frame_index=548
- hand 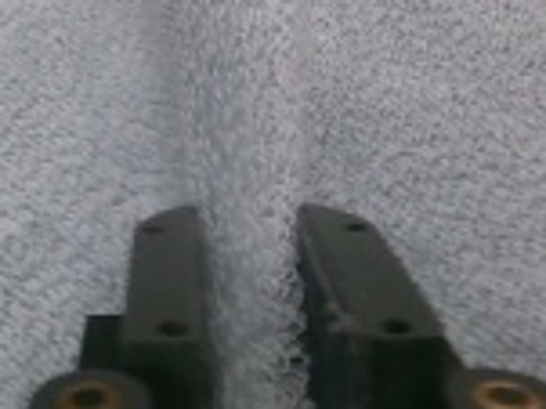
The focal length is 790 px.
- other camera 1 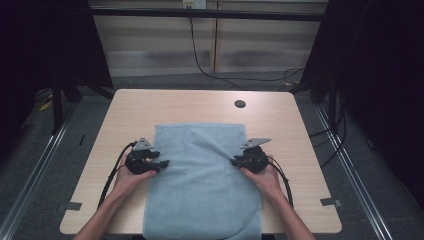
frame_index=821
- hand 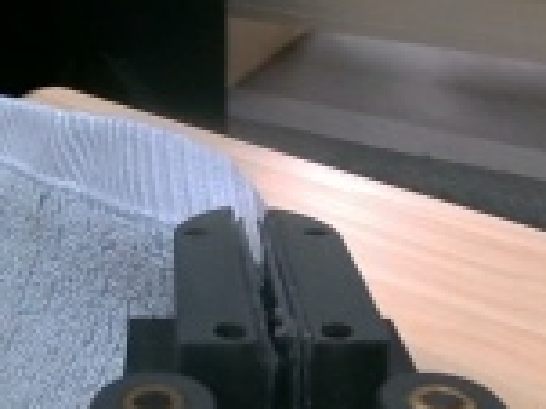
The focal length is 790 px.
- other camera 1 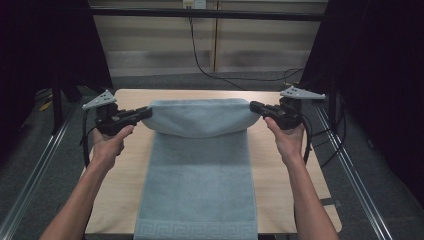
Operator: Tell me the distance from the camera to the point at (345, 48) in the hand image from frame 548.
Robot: Somewhere near 13.7 cm.
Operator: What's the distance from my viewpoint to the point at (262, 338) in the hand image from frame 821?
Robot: 8.2 cm or so.
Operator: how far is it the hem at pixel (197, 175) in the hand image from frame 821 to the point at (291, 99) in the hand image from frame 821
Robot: approx 194.7 cm
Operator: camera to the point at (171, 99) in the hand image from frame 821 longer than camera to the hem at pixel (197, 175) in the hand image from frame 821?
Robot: Yes.
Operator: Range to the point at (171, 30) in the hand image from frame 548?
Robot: 13.2 cm or so.
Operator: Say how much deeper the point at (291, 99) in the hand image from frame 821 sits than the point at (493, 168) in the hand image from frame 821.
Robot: 30.7 cm behind.
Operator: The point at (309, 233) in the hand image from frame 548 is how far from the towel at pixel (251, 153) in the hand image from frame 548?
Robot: 1.8 cm
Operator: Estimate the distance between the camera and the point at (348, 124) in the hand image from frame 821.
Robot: Estimated at 197.7 cm.
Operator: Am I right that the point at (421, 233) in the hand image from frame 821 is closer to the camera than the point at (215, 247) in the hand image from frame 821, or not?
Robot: No.
